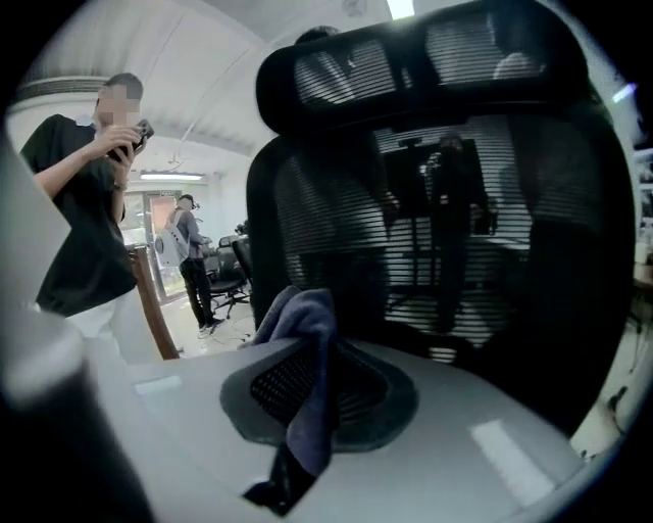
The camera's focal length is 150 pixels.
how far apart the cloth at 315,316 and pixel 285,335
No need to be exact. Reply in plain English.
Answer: Looks like 26 millimeters.
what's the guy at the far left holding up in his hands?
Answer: a dark handheld device, maybe a phone or camera
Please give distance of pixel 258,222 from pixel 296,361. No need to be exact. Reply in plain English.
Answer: It's about 218 millimeters.
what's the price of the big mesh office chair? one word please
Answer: unknown
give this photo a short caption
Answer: office scene through a fisheye lens
